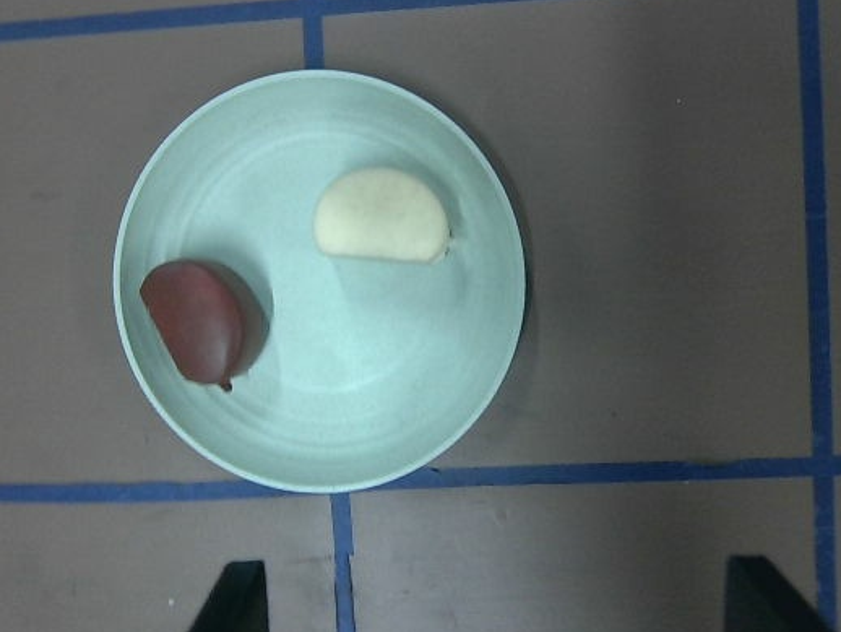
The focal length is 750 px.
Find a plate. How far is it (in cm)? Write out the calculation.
Position in the image: (387, 356)
Edges: (319, 72), (319, 491)
Span in pixels = 491 - 72 = 419 px
Physical span ≈ 20.0 cm
Distance from the camera = focal length · physical span / span in pixels = 750 · 20.0 / 419 = 35.8 cm
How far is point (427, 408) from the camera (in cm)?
37.3
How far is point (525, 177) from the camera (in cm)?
37.3
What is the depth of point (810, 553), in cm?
37.0
